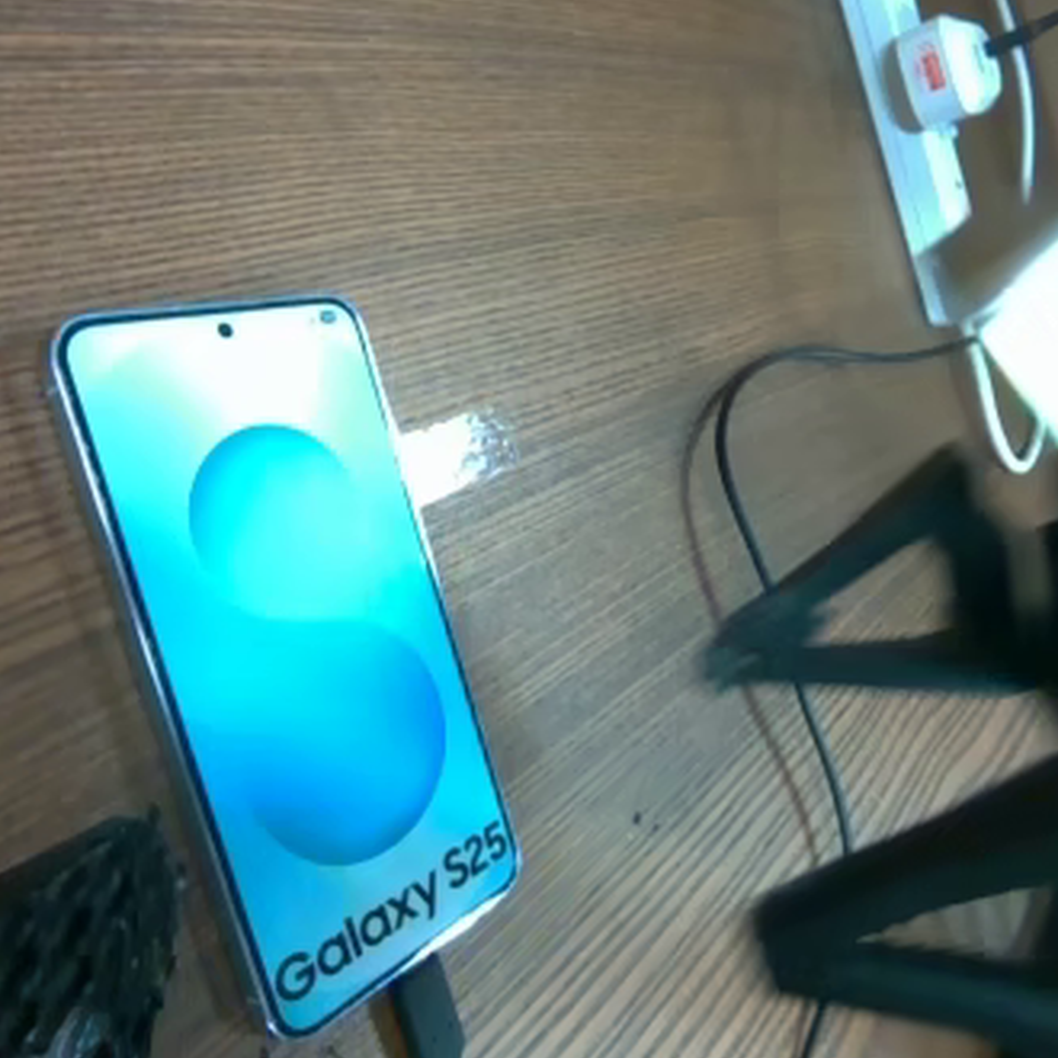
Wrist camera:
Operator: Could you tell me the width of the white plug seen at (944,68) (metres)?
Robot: about 0.045 metres
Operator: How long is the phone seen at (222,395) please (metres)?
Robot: about 0.144 metres
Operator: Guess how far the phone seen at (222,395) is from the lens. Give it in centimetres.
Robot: about 21.1 centimetres
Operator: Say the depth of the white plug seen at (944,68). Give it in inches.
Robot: about 19.9 inches
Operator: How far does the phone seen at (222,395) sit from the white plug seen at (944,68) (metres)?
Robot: about 0.417 metres
